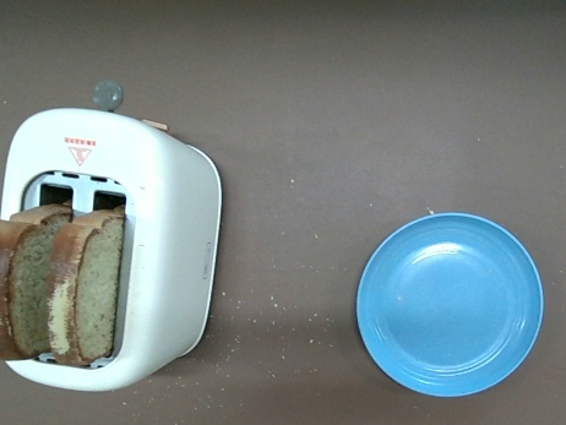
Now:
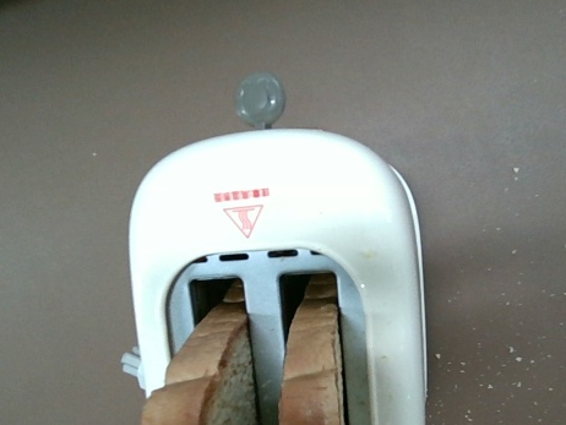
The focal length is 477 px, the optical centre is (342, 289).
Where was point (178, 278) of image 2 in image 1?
[34, 180]
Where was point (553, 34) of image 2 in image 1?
[326, 104]
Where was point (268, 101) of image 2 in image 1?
[112, 96]
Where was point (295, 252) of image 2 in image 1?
[106, 180]
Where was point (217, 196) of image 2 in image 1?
[66, 139]
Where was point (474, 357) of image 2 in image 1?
[247, 299]
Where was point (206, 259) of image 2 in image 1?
[53, 173]
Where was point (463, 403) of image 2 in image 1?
[235, 330]
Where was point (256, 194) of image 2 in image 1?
[88, 143]
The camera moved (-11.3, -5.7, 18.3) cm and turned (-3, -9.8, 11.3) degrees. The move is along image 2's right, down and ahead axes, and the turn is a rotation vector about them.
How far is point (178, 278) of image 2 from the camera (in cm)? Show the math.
Match in image 1: (34, 180)
Lens distortion: small
With the camera's turn undone = (34, 180) rotated by (3, 9.8, -11.3) degrees = (120, 215)
Disparity in y = 215 - 278 = -63 px
Pixels from centre = 215 - 289 = -74 px
Depth = (focal length · move down - pixels from centre · move ahead) / disparity = (477 · (-5.7) - (-74) · 18.3) / (-63) = (-2718.9 - (-1354.2)) / (-63) = -1364.7 / (-63) = 21.7 cm
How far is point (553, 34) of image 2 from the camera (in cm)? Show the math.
Match in image 1: (326, 104)
Lens distortion: small
With the camera's turn undone = (326, 104) rotated by (3, 9.8, -11.3) degrees = (368, 73)
Disparity in x = 368 - 553 = -185 px
Pixels from centre = 368 - 342 = 26 px
Depth = (focal length · move right - pixels from centre · move ahead) / disparity = (477 · (-11.3) - 26 · 18.3) / (-185) = (-5390.1 - 475.8) / (-185) = -5865.9 / (-185) = 31.7 cm
